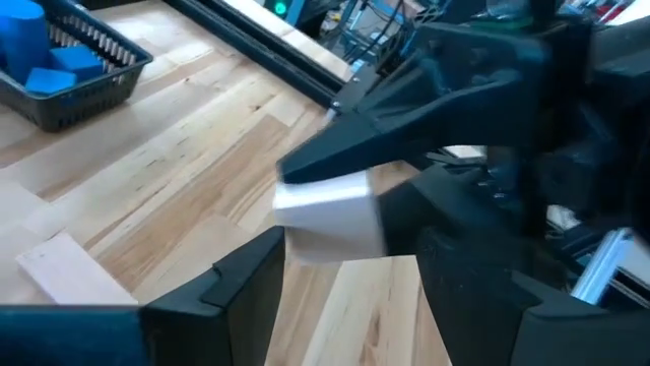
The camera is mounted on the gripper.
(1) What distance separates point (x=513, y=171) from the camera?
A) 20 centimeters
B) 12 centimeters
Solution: B)
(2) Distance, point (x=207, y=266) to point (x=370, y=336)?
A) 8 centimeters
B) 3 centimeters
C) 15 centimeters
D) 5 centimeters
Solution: C)
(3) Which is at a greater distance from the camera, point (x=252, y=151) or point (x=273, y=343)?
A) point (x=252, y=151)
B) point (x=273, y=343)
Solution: A)
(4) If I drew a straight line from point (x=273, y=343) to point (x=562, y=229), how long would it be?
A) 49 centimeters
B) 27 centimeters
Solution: A)
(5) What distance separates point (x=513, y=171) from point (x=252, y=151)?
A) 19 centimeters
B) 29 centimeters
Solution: B)
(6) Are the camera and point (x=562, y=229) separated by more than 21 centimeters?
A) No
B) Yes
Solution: B)
